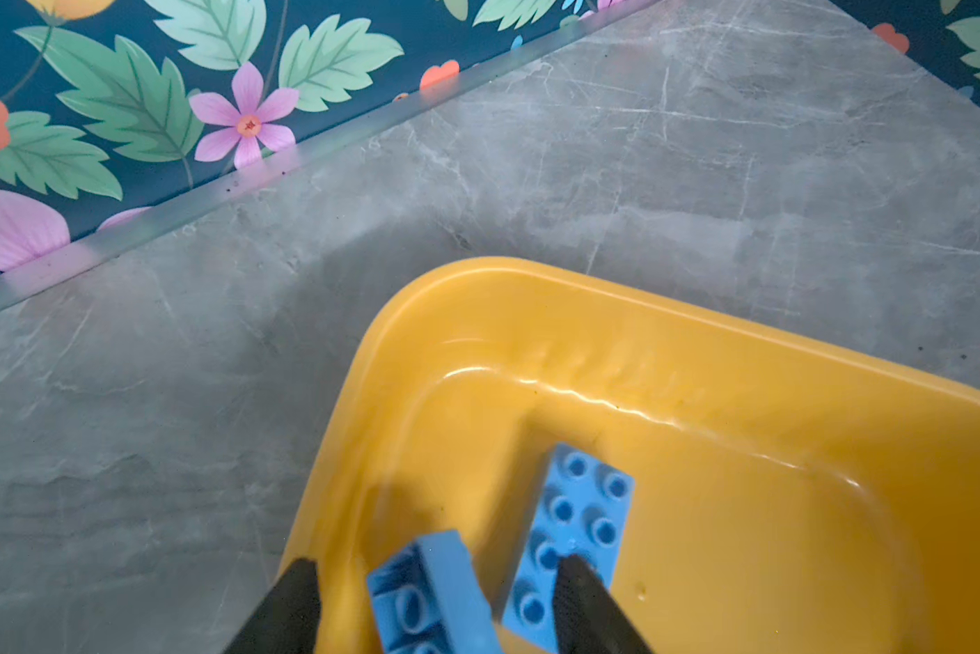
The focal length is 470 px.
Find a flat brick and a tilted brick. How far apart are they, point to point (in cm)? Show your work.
Flat brick: pixel (573, 524), depth ≈ 16.4 cm
Tilted brick: pixel (436, 625), depth ≈ 13.9 cm
Offset in the image plane ≈ 5.1 cm
Depth offset = 16.4 − 13.9 = 2.5 cm
Total distance = √(offset in the image plane² + depth offset²) = √(5.1² + 2.5²) = 5.7 cm
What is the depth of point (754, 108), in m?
0.305
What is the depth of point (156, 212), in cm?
25.8
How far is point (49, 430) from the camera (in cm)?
19.2
